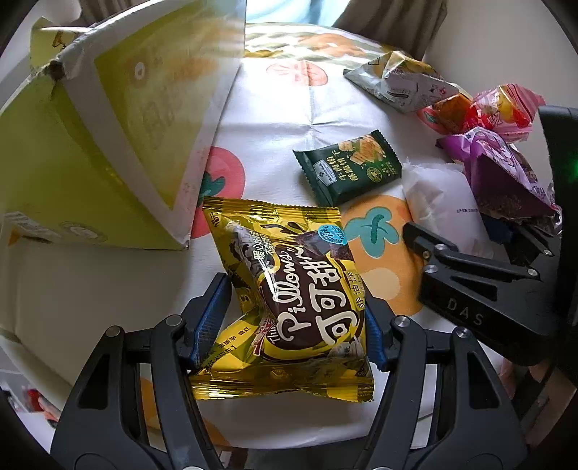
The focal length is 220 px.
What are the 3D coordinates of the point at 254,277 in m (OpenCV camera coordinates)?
(-0.015, 0.023, 0.092)

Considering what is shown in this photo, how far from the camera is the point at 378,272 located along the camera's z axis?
146 millimetres

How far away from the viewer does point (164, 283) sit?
13.1cm

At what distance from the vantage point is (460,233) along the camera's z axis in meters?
0.13

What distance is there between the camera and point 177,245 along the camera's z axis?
0.13 m

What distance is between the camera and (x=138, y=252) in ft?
0.45

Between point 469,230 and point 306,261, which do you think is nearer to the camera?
point 306,261

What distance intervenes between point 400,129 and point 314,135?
0.11m

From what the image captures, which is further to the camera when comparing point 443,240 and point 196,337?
point 443,240

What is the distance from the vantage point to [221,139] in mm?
193

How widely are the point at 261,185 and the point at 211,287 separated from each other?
0.10 metres

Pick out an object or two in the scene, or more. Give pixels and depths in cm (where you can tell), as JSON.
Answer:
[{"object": "gold packet", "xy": [289, 297], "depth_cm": 8.4}, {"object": "yellow box", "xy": [108, 137]}, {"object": "tabletop", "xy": [275, 119], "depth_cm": 21.1}]

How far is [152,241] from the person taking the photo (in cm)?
11.8

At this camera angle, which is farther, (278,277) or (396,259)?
(396,259)

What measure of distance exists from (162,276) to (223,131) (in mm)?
143

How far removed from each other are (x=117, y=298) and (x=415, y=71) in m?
0.35

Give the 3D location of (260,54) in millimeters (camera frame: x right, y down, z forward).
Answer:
(-111, -653, 668)

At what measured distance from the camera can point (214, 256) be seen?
14.4 centimetres
